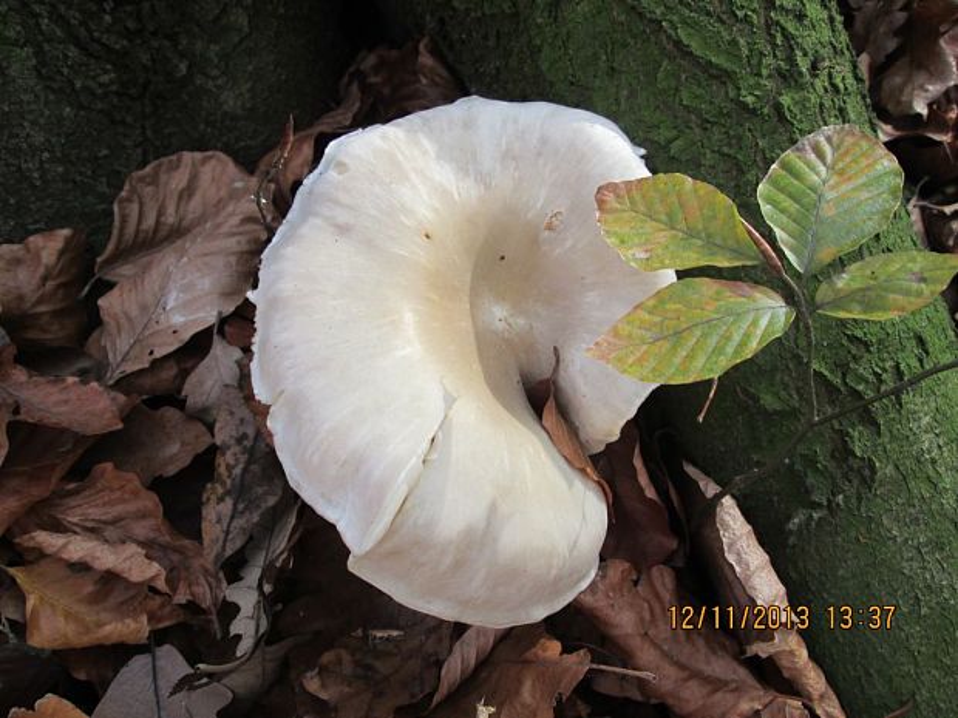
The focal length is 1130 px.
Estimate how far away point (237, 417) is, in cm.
43.8
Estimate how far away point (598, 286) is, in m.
0.389
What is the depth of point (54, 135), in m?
0.439
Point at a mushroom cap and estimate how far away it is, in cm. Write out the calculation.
Position in the image: (451, 352)
Edges: (447, 616), (456, 102)
Size in the image = √((456 − 447)² + (616 − 102)²) = 514 px
Physical size ≈ 17.0 cm
Depth = focal length × physical size / size in the image = 1130 × 17.0 / 514 = 37.4 cm
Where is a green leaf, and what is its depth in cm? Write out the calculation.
Position in the image: (694, 331)
Edges: (592, 355), (788, 306)
Size in the image = √((788 − 592)² + (355 − 306)²) = 202 px
Physical size ≈ 5.9 cm
Depth = focal length × physical size / size in the image = 1130 × 5.9 / 202 = 33.0 cm
